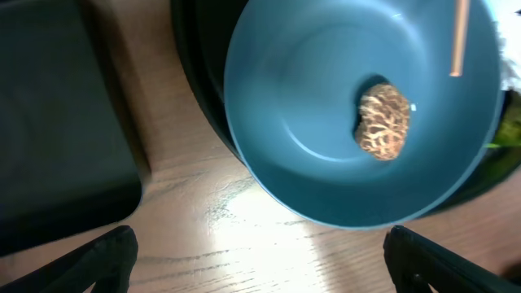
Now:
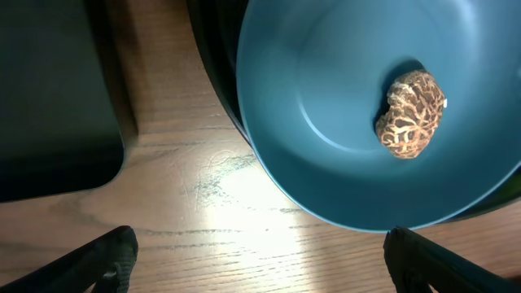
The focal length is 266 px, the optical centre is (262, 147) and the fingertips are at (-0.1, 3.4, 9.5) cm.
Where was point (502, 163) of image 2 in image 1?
[466, 152]
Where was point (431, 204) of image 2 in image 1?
[416, 197]
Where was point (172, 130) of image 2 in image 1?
[179, 165]
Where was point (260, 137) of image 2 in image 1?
[253, 159]
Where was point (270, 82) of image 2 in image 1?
[256, 111]
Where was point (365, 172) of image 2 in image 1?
[353, 178]
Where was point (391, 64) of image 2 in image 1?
[358, 81]
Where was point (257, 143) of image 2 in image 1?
[251, 164]
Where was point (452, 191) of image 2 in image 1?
[432, 182]
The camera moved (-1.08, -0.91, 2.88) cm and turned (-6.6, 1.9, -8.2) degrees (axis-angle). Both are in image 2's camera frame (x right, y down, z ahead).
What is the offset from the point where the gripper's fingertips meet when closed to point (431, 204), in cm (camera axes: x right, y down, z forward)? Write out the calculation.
In image 1: (416, 197)
Lens distortion: small
Corrected for the turn = (416, 197) rotated by (6.6, -1.9, 8.2) degrees = (396, 185)
Parallax in x = 396 − 431 = -35 px
Pixels from centre = 396 − 262 = 134 px
Depth = (focal length × move right − pixels from centre × move ahead) / parallax = (266 × (-1.08) − 134 × 2.88) / (-35) = (-287.28 − 385.92) / (-35) = -673.2 / (-35) = 19.2 cm
Right of the camera ≈ 12.4 cm
Down from the camera ≈ 4.2 cm
From the fingertips = (right, down, depth) − fingertips = (12.4, 4.2, 19.2) − (-0.1, 3.4, 9.5) = (12.5, 0.8, 9.7) cm
Would the fingertips close on that exact spot? no
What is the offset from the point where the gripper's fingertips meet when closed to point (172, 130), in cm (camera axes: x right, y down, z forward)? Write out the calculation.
In image 1: (179, 165)
Lens distortion: small
Corrected for the turn = (179, 165) rotated by (6.6, -1.9, 8.2) degrees = (170, 122)
Parallax in y = 122 − 130 = -8 px, too small to triangulate
Estimated depth ≈ 19.6 cm
Right of the camera = (x − centre x) × depth / focal length = (172 − 262) × 19.6 / 266 = -6.6 cm
Down from the camera = (y − centre y) × depth / focal length = (130 − 147) × 19.6 / 266 = -1.3 cm
From the fingertips = (right, down, depth) − fingertips = (-6.6, -1.3, 19.6) − (-0.1, 3.4, 9.5) = (-6.5, -4.7, 10.1) cm
Would the fingertips close on that exact spot? no
